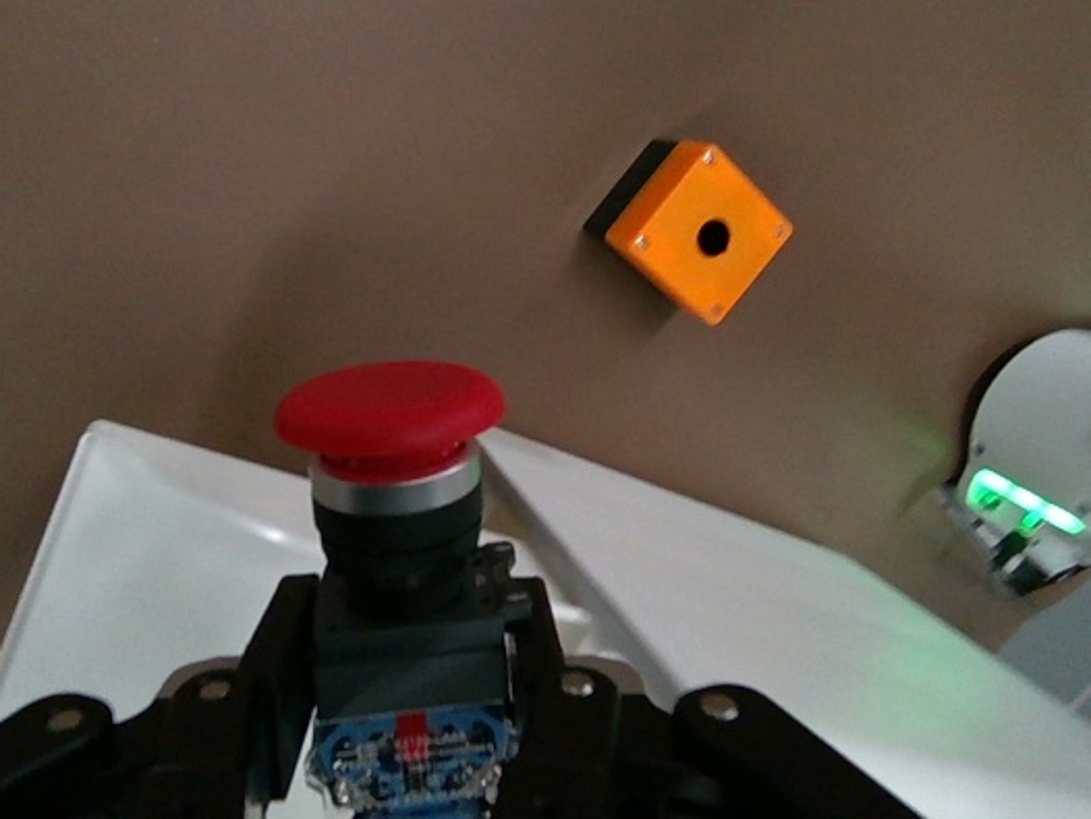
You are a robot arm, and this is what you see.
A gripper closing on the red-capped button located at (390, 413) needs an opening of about 3.7 centimeters.
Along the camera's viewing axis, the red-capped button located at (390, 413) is 12.8 centimeters out.
